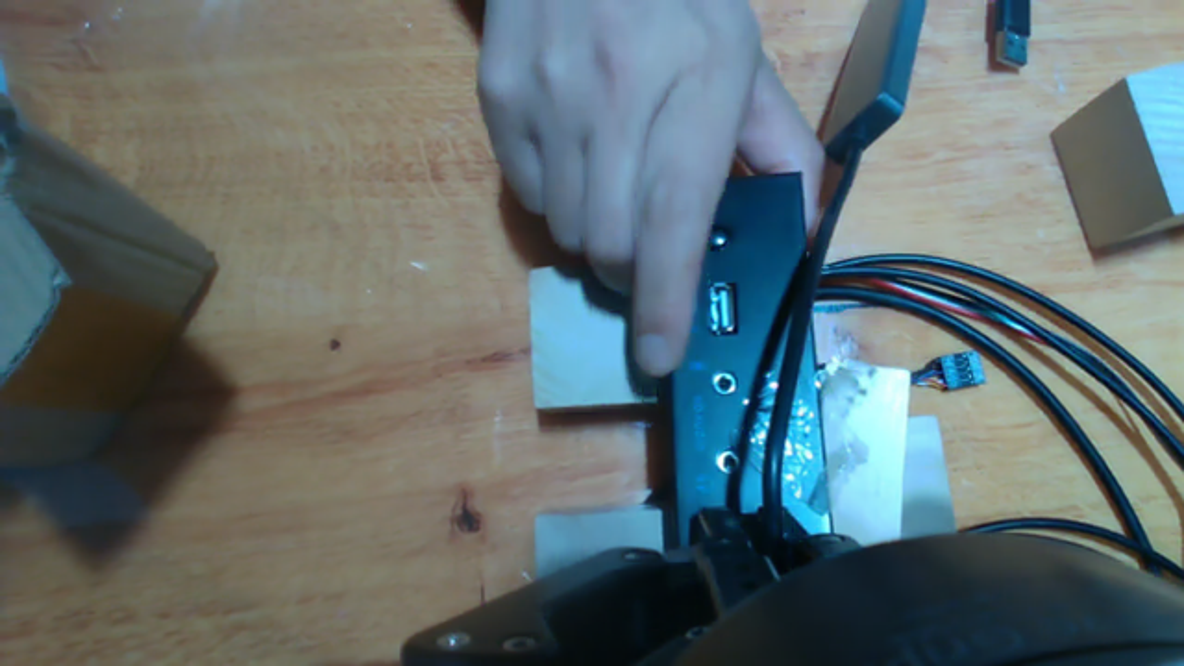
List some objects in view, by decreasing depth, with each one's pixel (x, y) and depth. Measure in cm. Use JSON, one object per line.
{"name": "black cable", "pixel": [1077, 354], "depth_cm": 30.9}
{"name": "white foam block", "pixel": [579, 346], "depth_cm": 27.7}
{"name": "small cardboard box", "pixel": [97, 285], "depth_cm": 27.4}
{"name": "white foam block", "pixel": [864, 409], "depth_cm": 24.2}

